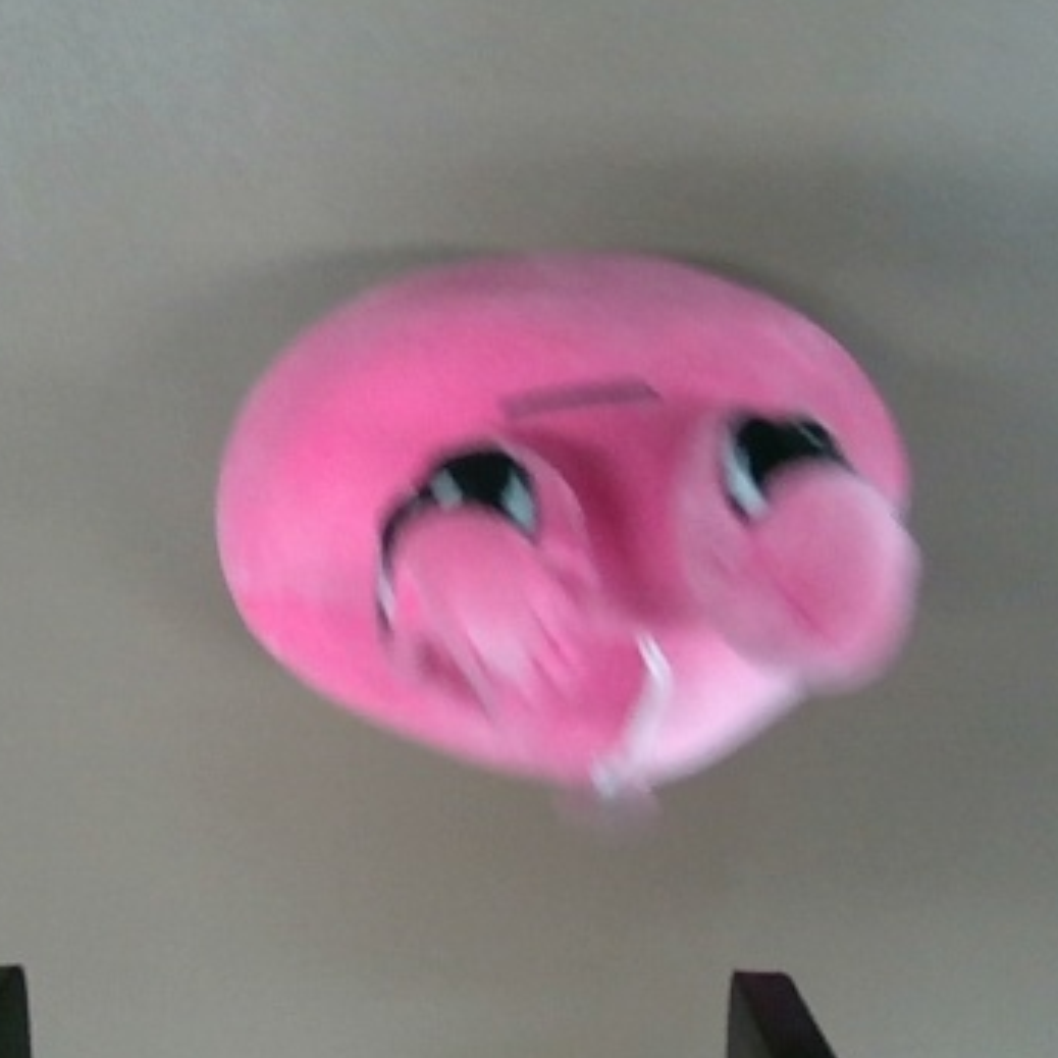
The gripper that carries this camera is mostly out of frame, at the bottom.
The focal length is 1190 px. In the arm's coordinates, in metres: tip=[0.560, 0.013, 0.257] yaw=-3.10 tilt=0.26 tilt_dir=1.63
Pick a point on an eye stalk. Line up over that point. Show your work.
Eye stalk: at (765, 444)
Going straight down, the gripper lands at: (417, 515)
Gap right in the image ≈ 0.076 m
Gap up in the image ≈ 0.060 m
Image right, in the arm's axes = (cos(yaw), sin(yaw)) = (cos(-3.10), sin(-3.10)) = (-0.999, -0.042)
Image up, in the arm's axes = (-sin(yaw), cos(yaw)) = (0.042, -0.999)
Move = gap right × image right + gap up × image up = 0.076 × (-0.999, -0.042) + 0.060 × (0.042, -0.999) = (-0.073, -0.063) m
New position = tip + move = (0.560, 0.013) + (-0.073, -0.063) = (0.487, -0.050) m
Distance to move = √((-0.073)² + (-0.063)²) = 0.096 m
Already lined up (within 0.02 m)? 0.096 ≥ 0.02, so no
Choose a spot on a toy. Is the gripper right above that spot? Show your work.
Toy: at (561, 512)
Going straight down, the gripper lands at: (417, 515)
Gap right in the image ≈ 0.034 m
Gap up in the image ≈ 0.048 m
Image right, in the arm's axes = (cos(yaw), sin(yaw)) = (cos(-3.10), sin(-3.10)) = (-0.999, -0.042)
Image up, in the arm's axes = (-sin(yaw), cos(yaw)) = (0.042, -0.999)
Move = gap right × image right + gap up × image up = 0.034 × (-0.999, -0.042) + 0.048 × (0.042, -0.999) = (-0.032, -0.049) m
New position = tip + move = (0.560, 0.013) + (-0.032, -0.049) = (0.528, -0.036) m
Distance to move = √((-0.032)² + (-0.049)²) = 0.059 m
Lined up (within 0.02 m)? 0.059 ≥ 0.02, so no
